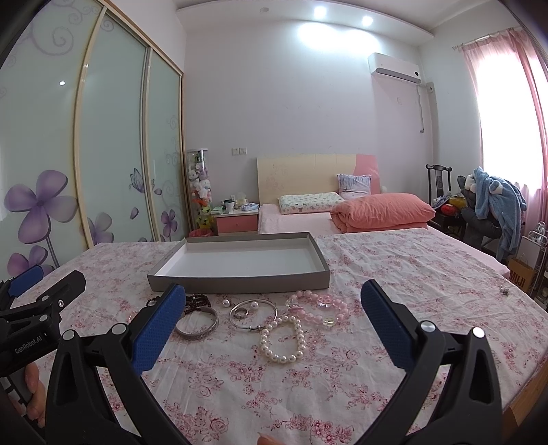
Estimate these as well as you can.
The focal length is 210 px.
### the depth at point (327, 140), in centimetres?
230

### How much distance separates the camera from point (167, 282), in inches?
13

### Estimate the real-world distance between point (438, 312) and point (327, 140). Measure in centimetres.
238

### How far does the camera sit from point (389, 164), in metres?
2.39

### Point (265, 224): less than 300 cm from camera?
yes

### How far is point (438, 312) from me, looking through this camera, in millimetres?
219

